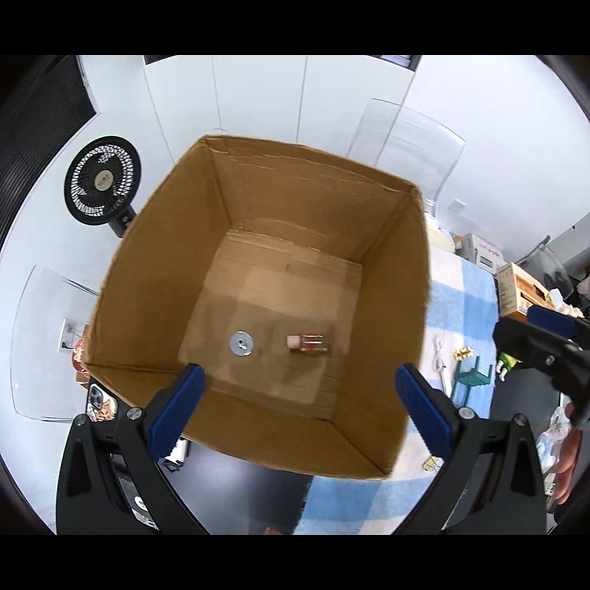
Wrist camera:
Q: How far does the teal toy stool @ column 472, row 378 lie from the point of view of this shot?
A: 0.31m
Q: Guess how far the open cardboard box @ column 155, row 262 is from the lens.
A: 0.22m
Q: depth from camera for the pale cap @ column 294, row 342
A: 0.33m
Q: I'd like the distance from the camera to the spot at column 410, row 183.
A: 0.21m
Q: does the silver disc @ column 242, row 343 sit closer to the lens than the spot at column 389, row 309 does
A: no
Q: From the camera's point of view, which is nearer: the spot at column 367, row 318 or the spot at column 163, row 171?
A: the spot at column 367, row 318
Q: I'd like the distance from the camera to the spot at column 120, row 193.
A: 0.40m
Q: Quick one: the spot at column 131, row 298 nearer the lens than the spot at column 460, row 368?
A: yes
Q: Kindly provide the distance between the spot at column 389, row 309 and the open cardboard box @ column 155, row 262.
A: 0.27m
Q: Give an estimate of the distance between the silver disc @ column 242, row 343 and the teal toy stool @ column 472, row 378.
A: 0.42m
